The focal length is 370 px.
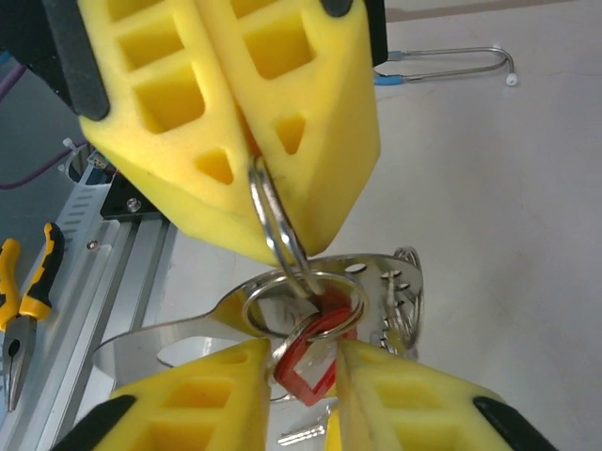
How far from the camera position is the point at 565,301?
0.829ft

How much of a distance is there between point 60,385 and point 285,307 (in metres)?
0.247

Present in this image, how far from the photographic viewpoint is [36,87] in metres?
0.465

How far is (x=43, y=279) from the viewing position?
0.969 feet

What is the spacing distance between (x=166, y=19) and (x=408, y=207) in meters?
0.284

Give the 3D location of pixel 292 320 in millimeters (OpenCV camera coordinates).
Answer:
(-2, 25, 99)

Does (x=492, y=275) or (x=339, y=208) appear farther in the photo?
(x=492, y=275)

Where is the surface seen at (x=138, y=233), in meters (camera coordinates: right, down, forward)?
(-0.148, 0.007, 0.339)

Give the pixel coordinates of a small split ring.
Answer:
[274,221]

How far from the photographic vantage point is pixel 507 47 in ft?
1.535

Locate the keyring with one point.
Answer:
(316, 368)

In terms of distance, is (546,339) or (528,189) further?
(528,189)

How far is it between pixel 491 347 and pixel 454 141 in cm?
21.0

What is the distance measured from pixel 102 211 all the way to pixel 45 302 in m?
0.097

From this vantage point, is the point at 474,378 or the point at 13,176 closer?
the point at 474,378

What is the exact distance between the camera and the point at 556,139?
13.88 inches

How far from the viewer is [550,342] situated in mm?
237

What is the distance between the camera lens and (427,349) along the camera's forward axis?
243 mm

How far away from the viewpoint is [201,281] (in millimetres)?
297
